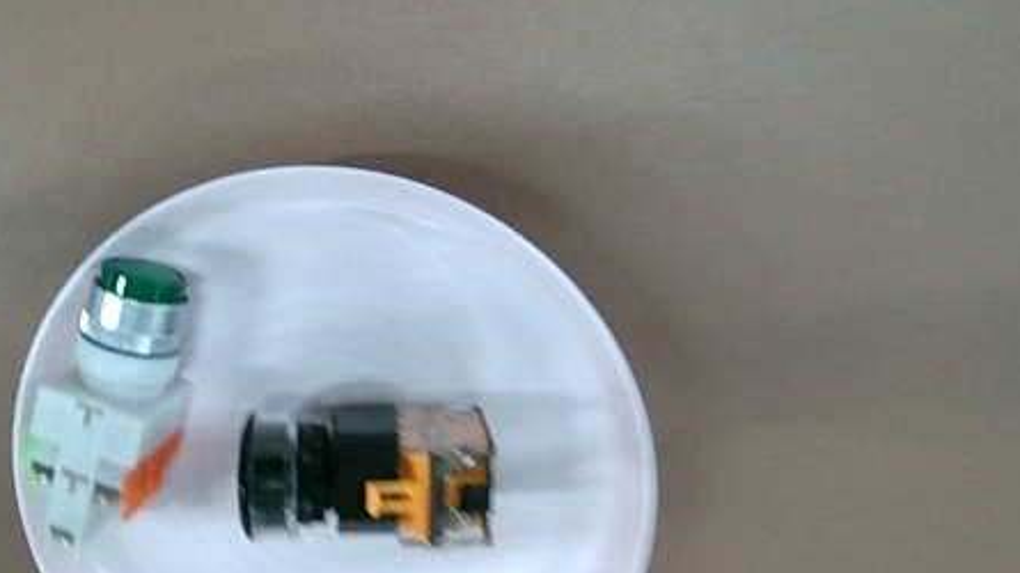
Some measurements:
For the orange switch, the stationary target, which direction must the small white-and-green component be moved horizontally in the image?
Right
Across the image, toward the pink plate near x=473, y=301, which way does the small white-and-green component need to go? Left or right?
Right
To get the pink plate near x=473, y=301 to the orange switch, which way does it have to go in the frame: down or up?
Down
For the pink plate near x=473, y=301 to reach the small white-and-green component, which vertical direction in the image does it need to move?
Down
